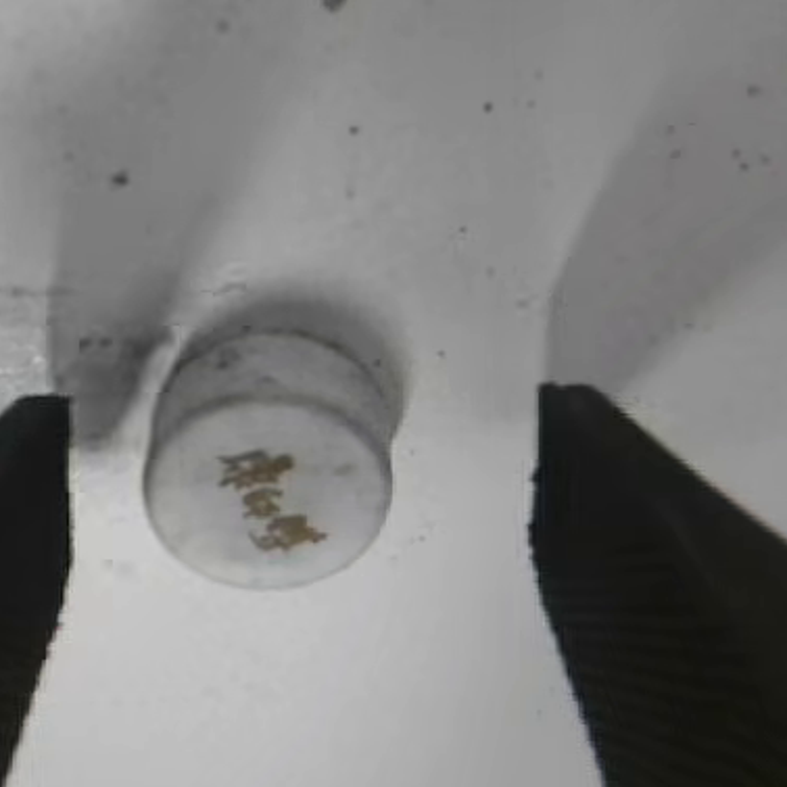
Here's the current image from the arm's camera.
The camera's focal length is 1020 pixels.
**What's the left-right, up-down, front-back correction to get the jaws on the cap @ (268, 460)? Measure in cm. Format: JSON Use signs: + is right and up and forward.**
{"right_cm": -0.5, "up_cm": 0.6, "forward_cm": -0.6}

